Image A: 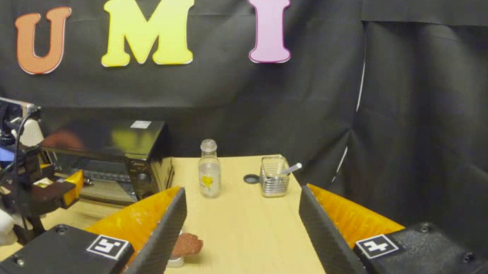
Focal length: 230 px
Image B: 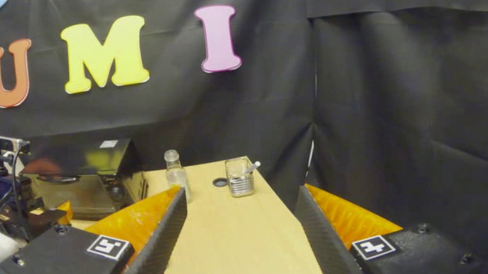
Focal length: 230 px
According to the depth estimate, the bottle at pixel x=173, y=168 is 0.622 meters from the camera.
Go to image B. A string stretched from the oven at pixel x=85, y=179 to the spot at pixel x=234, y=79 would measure 0.710 meters.
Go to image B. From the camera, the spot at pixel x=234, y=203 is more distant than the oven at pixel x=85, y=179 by 0.198 meters.
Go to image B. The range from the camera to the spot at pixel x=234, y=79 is 0.925 meters.
